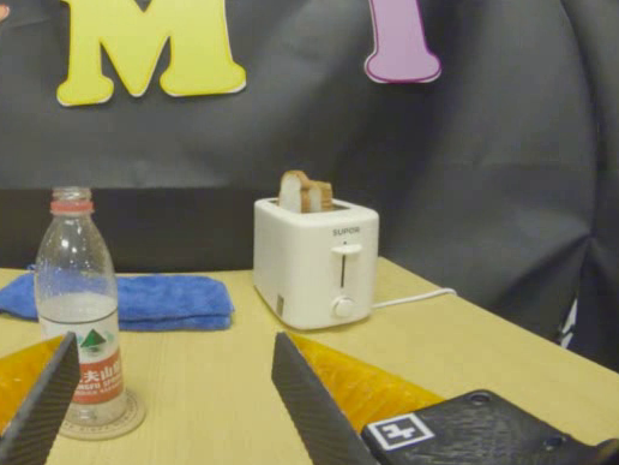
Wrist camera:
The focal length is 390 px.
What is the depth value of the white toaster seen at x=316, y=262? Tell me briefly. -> Close to 438 millimeters.
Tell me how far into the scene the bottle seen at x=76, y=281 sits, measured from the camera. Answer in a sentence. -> It's 216 millimeters away.
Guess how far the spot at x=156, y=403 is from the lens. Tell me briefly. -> Looks like 297 millimeters.
